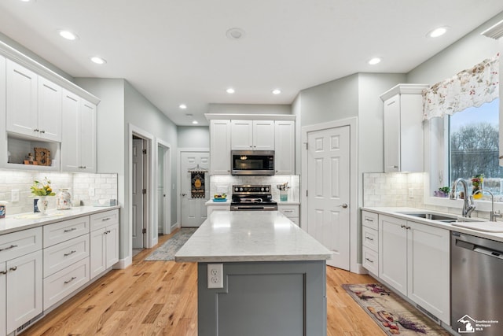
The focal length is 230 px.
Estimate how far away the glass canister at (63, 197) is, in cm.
281.4
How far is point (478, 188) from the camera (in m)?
2.129
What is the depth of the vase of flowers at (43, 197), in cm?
236.1
